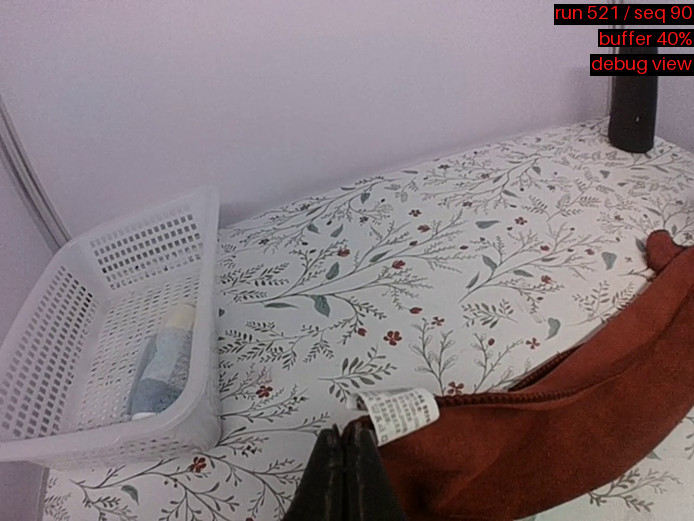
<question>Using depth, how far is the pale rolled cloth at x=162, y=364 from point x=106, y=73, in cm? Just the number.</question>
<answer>42.2</answer>
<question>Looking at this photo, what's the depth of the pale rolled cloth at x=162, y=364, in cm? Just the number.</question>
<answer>27.8</answer>
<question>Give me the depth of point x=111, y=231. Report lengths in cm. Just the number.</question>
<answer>44.0</answer>
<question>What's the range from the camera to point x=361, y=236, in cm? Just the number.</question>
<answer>47.3</answer>
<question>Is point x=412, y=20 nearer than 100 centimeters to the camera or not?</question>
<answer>Yes.</answer>
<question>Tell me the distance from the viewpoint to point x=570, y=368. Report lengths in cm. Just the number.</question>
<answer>24.4</answer>
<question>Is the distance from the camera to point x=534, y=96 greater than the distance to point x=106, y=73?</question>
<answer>Yes.</answer>
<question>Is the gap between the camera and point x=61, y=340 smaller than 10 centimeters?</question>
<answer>No.</answer>
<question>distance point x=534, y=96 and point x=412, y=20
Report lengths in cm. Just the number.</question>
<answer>30.5</answer>
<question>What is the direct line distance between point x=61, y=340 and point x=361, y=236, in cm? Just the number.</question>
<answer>40.9</answer>
